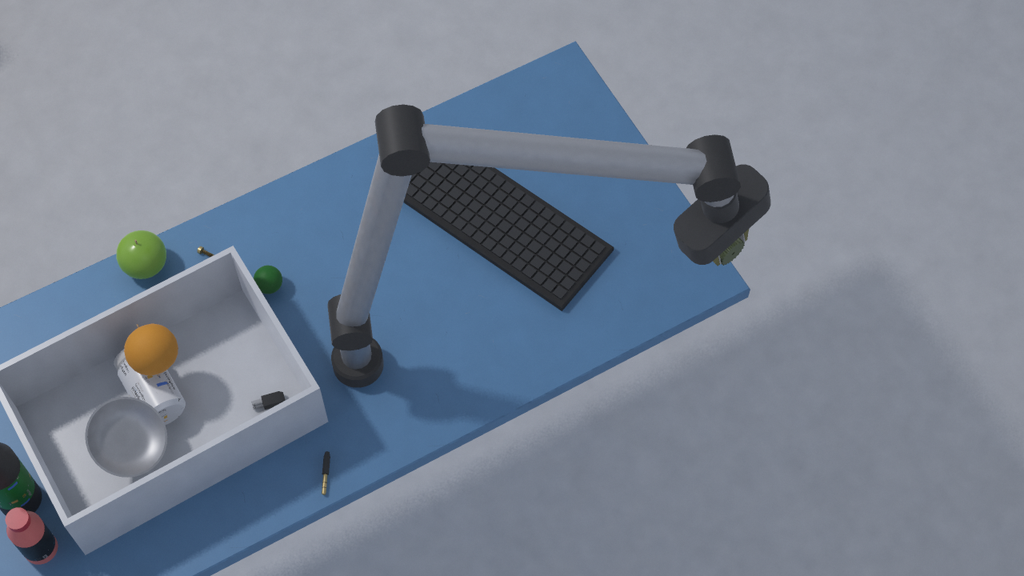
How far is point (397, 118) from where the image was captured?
1.85m

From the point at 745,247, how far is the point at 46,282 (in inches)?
56.13

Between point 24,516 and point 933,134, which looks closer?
point 24,516

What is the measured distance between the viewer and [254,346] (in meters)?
2.40

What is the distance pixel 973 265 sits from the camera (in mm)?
3342

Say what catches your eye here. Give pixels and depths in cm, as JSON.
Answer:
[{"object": "keyboard", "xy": [510, 228], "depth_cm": 247.2}, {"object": "bowl", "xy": [126, 437], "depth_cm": 227.1}]

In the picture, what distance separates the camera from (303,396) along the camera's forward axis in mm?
2232

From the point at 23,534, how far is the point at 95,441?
0.533 feet

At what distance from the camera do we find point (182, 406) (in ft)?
7.59

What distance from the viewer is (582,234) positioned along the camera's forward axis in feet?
8.09

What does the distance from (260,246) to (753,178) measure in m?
0.79

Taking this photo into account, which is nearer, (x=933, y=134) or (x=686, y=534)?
(x=686, y=534)

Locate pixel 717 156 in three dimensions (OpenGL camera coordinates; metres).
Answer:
(0.245, 0.157, -1.955)

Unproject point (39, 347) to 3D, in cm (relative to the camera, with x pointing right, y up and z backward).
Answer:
(-65.3, -8.2, -226.4)

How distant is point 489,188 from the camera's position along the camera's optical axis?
250.2 cm

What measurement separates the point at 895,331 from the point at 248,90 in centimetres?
145.5

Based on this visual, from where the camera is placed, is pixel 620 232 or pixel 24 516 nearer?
pixel 24 516

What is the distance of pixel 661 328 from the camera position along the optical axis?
2.41 metres
